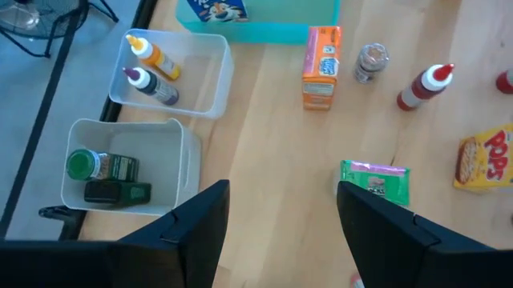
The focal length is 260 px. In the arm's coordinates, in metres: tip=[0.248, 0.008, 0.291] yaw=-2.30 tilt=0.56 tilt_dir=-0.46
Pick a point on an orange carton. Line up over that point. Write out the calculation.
Orange carton: at (325, 36)
Spot straight below the gripper: (298, 195)
Error right in the image ≈ 0.039 m
Error up in the image ≈ 0.182 m
Image right, in the arm's axes = (cos(yaw), sin(yaw)) = (cos(-2.30), sin(-2.30)) = (-0.666, -0.746)
Image up, in the arm's axes = (-sin(yaw), cos(yaw)) = (0.746, -0.666)
Move = error right · image right + error up · image up = 0.039 · (-0.666, -0.746) + 0.182 · (0.746, -0.666) = (0.110, -0.150) m
New position = tip + move = (0.248, 0.008) + (0.110, -0.150) = (0.358, -0.142) m
Distance to move = √(0.110² + (-0.150)²) = 0.186 m
Lined up already (within 0.02 m)? 0.186 ≥ 0.02, so no
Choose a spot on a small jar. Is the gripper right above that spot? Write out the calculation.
Small jar: at (91, 165)
Spot straight below the gripper: (298, 195)
Error right in the image ≈ -0.279 m
Error up in the image ≈ 0.040 m
Image right, in the arm's axes = (cos(yaw), sin(yaw)) = (cos(-2.30), sin(-2.30)) = (-0.666, -0.746)
Image up, in the arm's axes = (-sin(yaw), cos(yaw)) = (0.746, -0.666)
Move = error right · image right + error up · image up = -0.279 · (-0.666, -0.746) + 0.040 · (0.746, -0.666) = (0.216, 0.181) m
New position = tip + move = (0.248, 0.008) + (0.216, 0.181) = (0.464, 0.189) m
Distance to move = √(0.216² + 0.181²) = 0.282 m
Lined up (within 0.02 m)? 0.282 ≥ 0.02, so no
